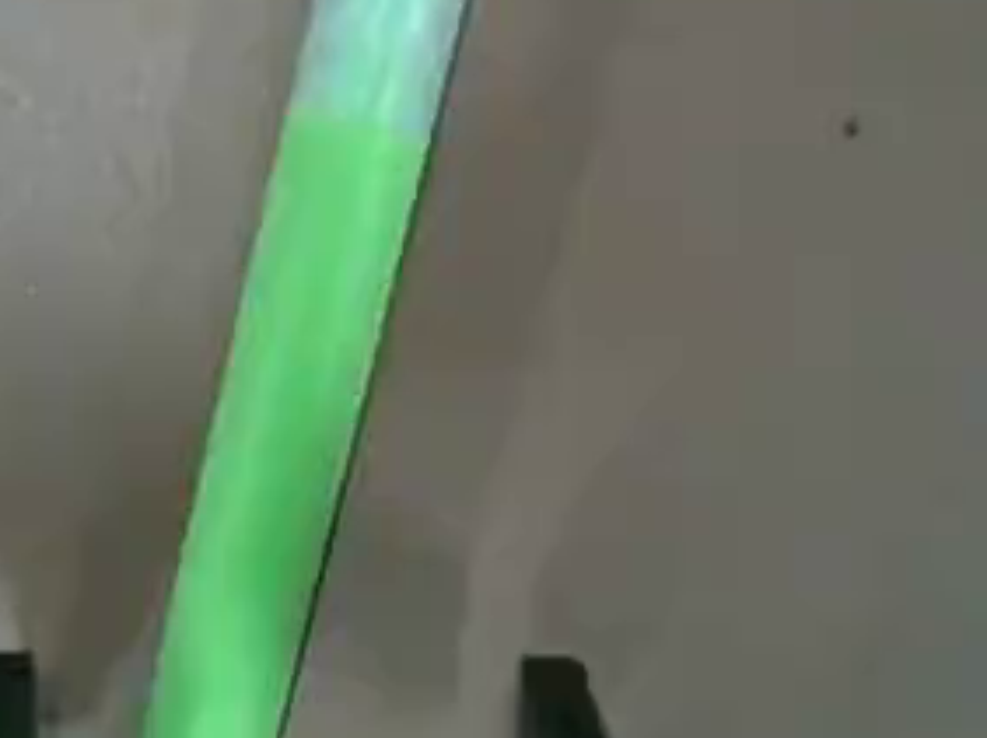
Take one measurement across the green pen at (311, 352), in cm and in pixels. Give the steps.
Actual size ≈ 1.5 cm
Edges: (235, 334), (371, 367)
Apparent size = sqrt((371 - 235)^2 + (367 - 334)^2) = 140 px
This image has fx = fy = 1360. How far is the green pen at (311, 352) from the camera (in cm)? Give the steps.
Depth = focal length * actual size / apparent size = 1360 * 1.5 / 140 = 14.6 cm
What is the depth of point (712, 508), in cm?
15.4
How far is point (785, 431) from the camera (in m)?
0.152
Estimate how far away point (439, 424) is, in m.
0.151
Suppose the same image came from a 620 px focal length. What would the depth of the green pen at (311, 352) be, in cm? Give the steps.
Depth = focal length * actual size / apparent size = 620 * 1.5 / 140 = 6.6 cm
